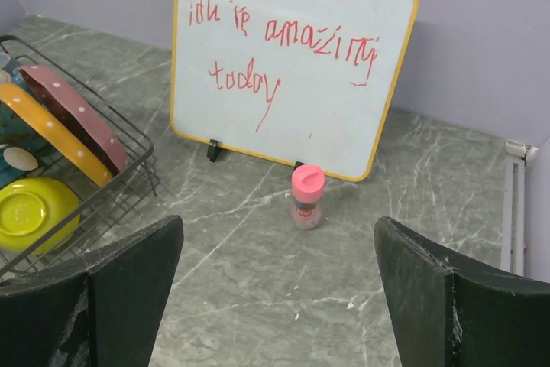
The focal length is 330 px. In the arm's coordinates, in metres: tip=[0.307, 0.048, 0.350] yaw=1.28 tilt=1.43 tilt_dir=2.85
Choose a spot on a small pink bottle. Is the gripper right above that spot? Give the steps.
Small pink bottle: pixel (308, 177)
Going straight down, the gripper lands at: (287, 333)
Gap right in the picture ≈ 0.027 m
Gap up in the picture ≈ 0.161 m
Picture right, in the arm's axes = (cos(yaw), sin(yaw)) = (cos(1.28), sin(1.28)) = (0.287, 0.958)
Picture up, in the arm's axes = (-sin(yaw), cos(yaw)) = (-0.958, 0.287)
Move = gap right × picture right + gap up × picture up = 0.027 × (0.287, 0.958) + 0.161 × (-0.958, 0.287) = (-0.146, 0.072) m
Target = tip + move = (0.307, 0.048) + (-0.146, 0.072) = (0.161, 0.120) m
Length of the move = √((-0.146)² + 0.072²) = 0.163 m
Lined up (within 0.02 m)? 0.163 ≥ 0.02, so no
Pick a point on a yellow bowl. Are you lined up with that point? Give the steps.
Yellow bowl: pixel (33, 202)
Going straight down, the gripper lands at: (287, 333)
Gap right in the picture ≈ -0.337 m
Gap up in the picture ≈ 0.145 m
Picture right, in the arm's axes = (cos(yaw), sin(yaw)) = (cos(1.28), sin(1.28)) = (0.287, 0.958)
Picture up, in the arm's axes = (-sin(yaw), cos(yaw)) = (-0.958, 0.287)
Move = gap right × picture right + gap up × picture up = -0.337 × (0.287, 0.958) + 0.145 × (-0.958, 0.287) = (-0.236, -0.281) m
Target = tip + move = (0.307, 0.048) + (-0.236, -0.281) = (0.071, -0.233) m
Length of the move = √((-0.236)² + (-0.281)²) = 0.367 m
Lined up (within 0.02 m)? 0.367 ≥ 0.02, so no
